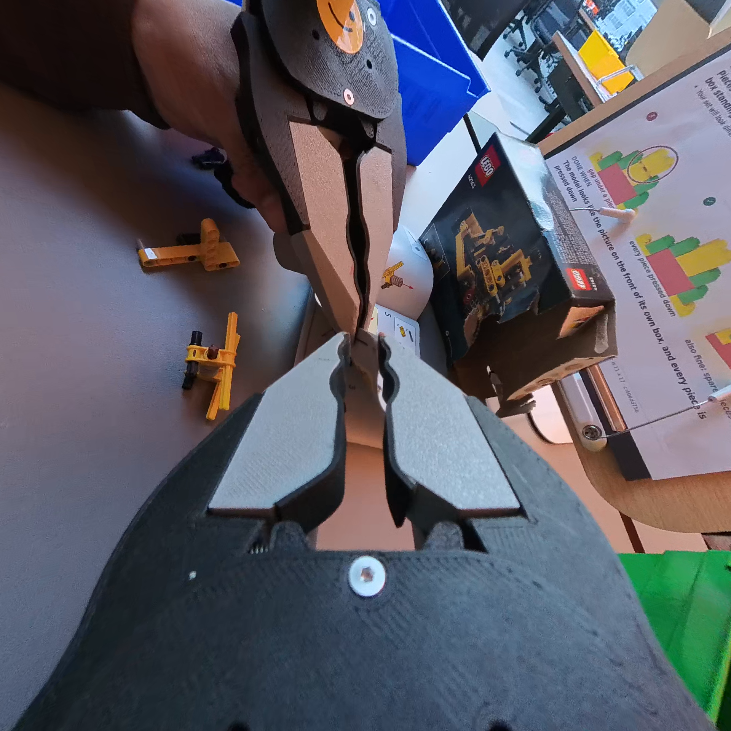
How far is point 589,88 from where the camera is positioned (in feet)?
4.88

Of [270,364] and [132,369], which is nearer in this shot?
[132,369]

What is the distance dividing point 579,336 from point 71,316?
0.998 ft

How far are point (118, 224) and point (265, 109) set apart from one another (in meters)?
0.13

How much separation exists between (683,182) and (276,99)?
0.984 feet

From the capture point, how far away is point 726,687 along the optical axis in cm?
23.8

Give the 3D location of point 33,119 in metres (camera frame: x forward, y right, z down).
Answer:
(0.187, -0.202, -0.150)

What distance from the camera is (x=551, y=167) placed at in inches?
11.12

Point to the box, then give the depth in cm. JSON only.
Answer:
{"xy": [514, 269], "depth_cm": 21.6}

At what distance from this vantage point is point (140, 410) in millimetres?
160

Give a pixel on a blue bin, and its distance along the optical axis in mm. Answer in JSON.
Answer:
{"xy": [427, 91], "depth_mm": 292}

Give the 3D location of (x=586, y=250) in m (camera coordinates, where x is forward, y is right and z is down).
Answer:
(0.203, 0.146, -0.076)

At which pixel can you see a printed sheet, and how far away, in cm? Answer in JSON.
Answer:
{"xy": [652, 276], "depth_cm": 23.5}

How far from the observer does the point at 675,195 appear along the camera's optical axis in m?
0.23

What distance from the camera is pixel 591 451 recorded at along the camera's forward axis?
0.23 metres

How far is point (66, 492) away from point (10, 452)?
0.03m

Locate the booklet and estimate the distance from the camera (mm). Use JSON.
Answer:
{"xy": [399, 328], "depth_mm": 264}

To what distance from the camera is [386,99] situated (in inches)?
5.98

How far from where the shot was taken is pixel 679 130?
0.24m

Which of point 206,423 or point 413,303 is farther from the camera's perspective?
point 413,303

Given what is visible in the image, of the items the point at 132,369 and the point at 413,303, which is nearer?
the point at 132,369
